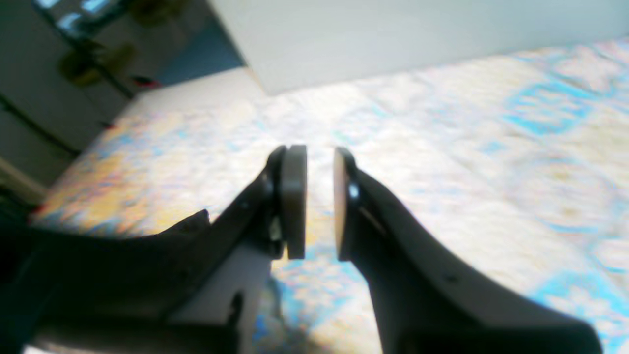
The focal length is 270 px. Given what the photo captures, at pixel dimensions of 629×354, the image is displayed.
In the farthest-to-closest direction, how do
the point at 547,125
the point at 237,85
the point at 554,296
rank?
the point at 237,85
the point at 547,125
the point at 554,296

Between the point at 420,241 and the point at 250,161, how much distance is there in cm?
45.4

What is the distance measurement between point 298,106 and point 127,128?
0.569 metres

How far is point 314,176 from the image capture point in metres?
0.421

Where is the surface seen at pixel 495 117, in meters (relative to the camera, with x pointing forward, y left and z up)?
(0.370, -0.250, 0.083)

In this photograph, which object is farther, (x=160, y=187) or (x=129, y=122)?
(x=129, y=122)

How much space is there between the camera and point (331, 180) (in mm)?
404

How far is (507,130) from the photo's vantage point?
0.353 metres

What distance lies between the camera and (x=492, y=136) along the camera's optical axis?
0.355 metres

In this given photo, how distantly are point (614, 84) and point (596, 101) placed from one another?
0.038 metres

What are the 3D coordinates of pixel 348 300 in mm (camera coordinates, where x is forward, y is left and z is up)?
(299, -37, -136)

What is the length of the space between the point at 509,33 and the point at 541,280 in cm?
36.9

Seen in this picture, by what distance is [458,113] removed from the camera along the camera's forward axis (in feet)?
1.301

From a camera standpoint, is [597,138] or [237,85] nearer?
[597,138]

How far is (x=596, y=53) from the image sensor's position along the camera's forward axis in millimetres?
377

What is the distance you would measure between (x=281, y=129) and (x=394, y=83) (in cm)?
22.2

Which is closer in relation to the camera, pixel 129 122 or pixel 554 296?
pixel 554 296

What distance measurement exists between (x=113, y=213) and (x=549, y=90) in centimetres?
79.2

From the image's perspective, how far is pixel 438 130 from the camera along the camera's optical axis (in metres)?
0.390

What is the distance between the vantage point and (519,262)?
0.264m

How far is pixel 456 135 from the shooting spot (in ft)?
1.228

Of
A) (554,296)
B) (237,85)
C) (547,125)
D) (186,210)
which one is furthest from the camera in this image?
(237,85)

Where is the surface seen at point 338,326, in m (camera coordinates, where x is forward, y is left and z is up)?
(0.287, -0.026, -0.159)
